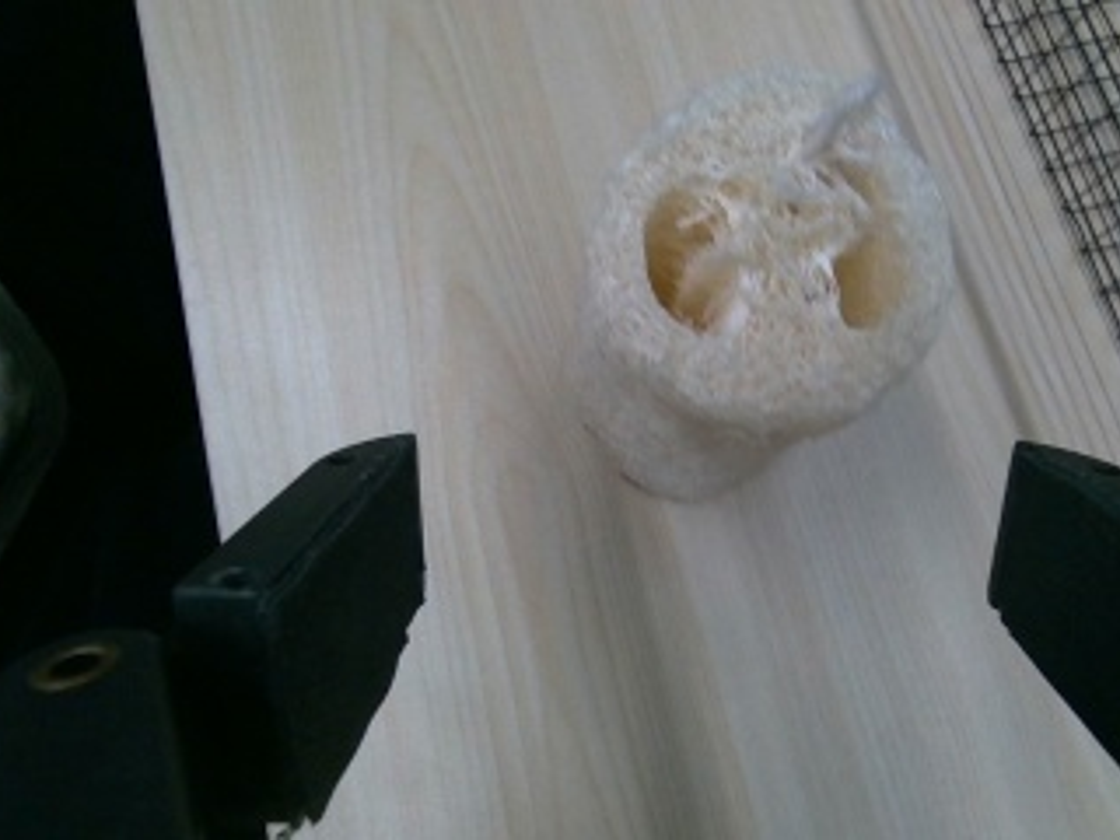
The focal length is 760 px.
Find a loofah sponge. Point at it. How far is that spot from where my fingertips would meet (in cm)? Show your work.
Where the fingertips would meet: at (692, 463), depth ≈ 11.2 cm
Loofah sponge: at (764, 281), depth ≈ 12.9 cm
Ahead = object depth - fingertip depth = 12.9 - 11.2 = 1.7 cm
Right of the fingertips ≈ 1.4 cm
Down from the fingertips ≈ -3.0 cm
Distance = √(ahead² + right² + down²) = √(1.7² + 1.4² + (-3.0)²) = 3.7 cm
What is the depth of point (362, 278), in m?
0.203
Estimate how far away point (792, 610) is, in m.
0.190
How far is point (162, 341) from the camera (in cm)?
29.7
